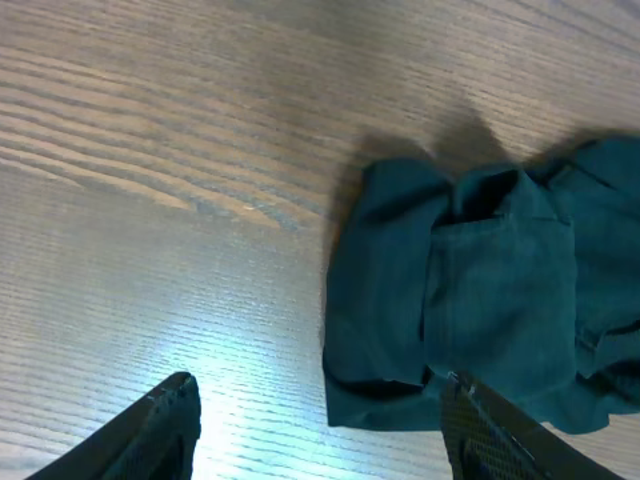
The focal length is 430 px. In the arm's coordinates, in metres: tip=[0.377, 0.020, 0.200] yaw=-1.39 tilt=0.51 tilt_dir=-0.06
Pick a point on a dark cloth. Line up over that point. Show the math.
Dark cloth: pixel (546, 278)
Going straight down, the gripper lands at: (280, 299)
Offset right in the picture ≈ 0.145 m
Offset up in the picture ≈ 0.020 m
Picture right, in the arm's axes = (cos(yaw), sin(yaw)) = (cos(-1.39), sin(-1.39)) = (0.180, -0.984)
Picture up, in the arm's axes = (-sin(yaw), cos(yaw)) = (0.984, 0.180)
Move = offset right * picture right + offset up * picture up = 0.145 * (0.180, -0.984) + 0.020 * (0.984, 0.180) = (0.046, -0.139) m
Target = tip + move = (0.377, 0.020) + (0.046, -0.139) = (0.423, -0.119) m
Distance to move = sqrt(0.046^2 + (-0.139)^2) = 0.146 m
Already lined up (within 0.02 m)? 0.146 >= 0.02, so no
